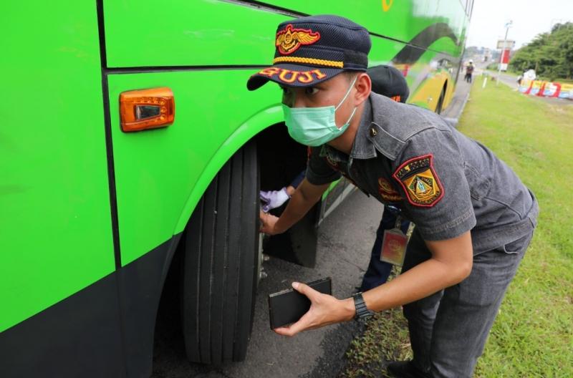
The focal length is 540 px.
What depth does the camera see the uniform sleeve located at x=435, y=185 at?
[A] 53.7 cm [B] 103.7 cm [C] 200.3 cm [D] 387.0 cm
[B]
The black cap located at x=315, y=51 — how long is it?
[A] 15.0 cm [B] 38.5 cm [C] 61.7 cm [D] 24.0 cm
[D]
